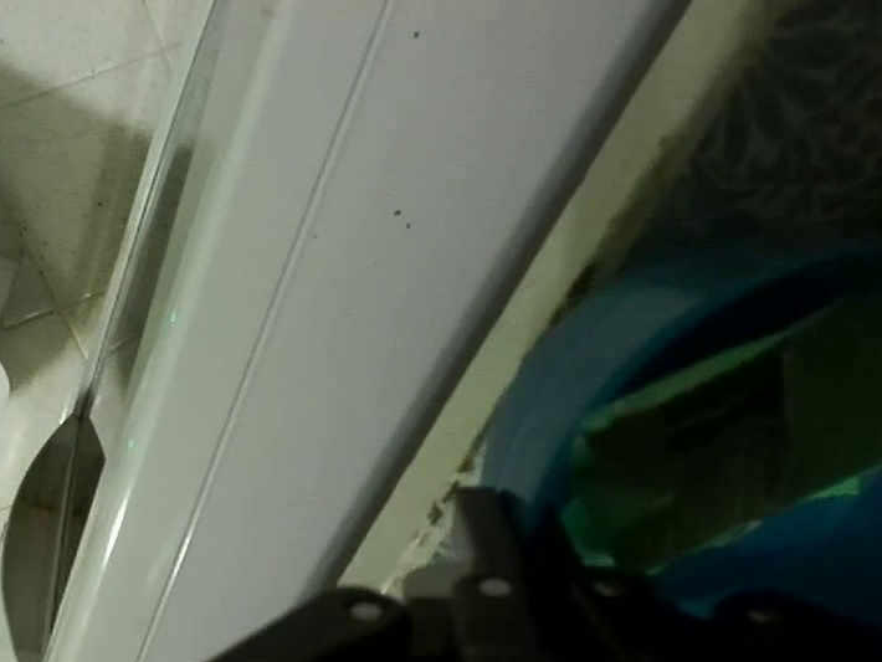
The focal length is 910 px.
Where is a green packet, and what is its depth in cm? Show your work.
Position in the image: (749, 436)
Endpoints: (802, 320), (867, 471)
Size in the image = √((867 − 802)² + (471 − 320)²) = 164 px
Physical size ≈ 2.7 cm
Depth = focal length × physical size ÷ size in the image = 910 × 2.7 ÷ 164 = 15.0 cm
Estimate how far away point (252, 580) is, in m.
0.32
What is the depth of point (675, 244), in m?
0.18
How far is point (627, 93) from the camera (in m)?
0.26
